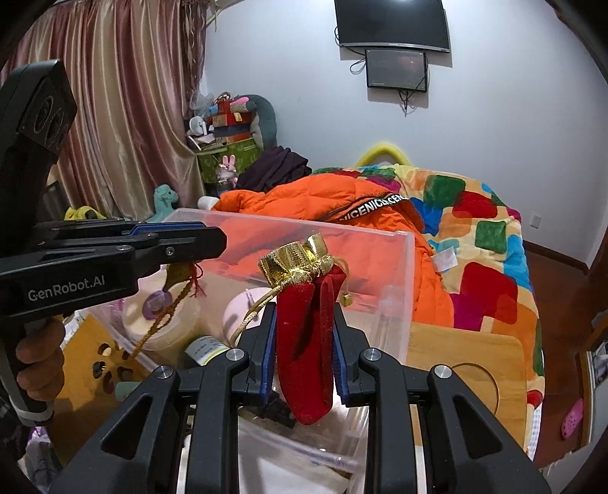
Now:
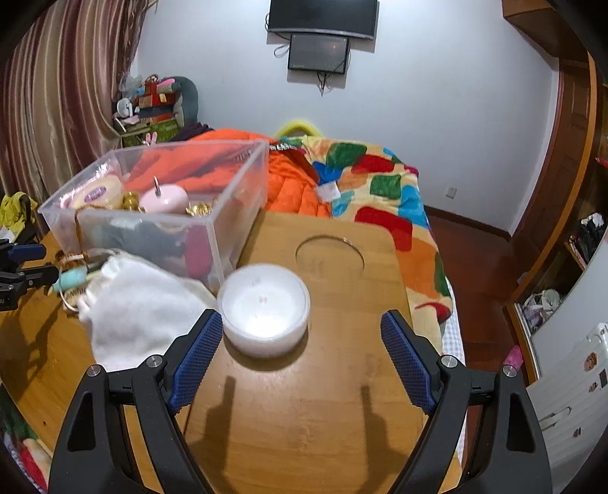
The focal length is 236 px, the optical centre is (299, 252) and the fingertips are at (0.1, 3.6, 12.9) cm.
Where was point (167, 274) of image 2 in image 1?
[285, 468]
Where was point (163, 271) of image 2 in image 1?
[279, 462]
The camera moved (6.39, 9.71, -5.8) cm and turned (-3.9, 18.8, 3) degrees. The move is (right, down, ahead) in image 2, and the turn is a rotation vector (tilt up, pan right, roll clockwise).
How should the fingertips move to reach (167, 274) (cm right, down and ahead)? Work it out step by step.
In image 1: (285, 468)
Lens distortion: too large to triangulate
Depth ≈ 14.6 cm
Right of the camera ≈ -9.3 cm
Down from the camera ≈ 1.6 cm
Offset = (right, down, depth) − fingertips = (-9.3, 1.6, 14.6) − (0.1, 3.6, 12.9) = (-9.4, -2.0, 1.7) cm
Between the fingers? no
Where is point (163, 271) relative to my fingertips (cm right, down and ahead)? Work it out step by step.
In image 1: (279, 462)
Lens distortion: too large to triangulate
Depth ≈ 14.7 cm
Right of the camera ≈ -9.7 cm
Down from the camera ≈ 1.4 cm
Offset = (right, down, depth) − fingertips = (-9.7, 1.4, 14.7) − (0.1, 3.6, 12.9) = (-9.8, -2.2, 1.8) cm
Between the fingers? no
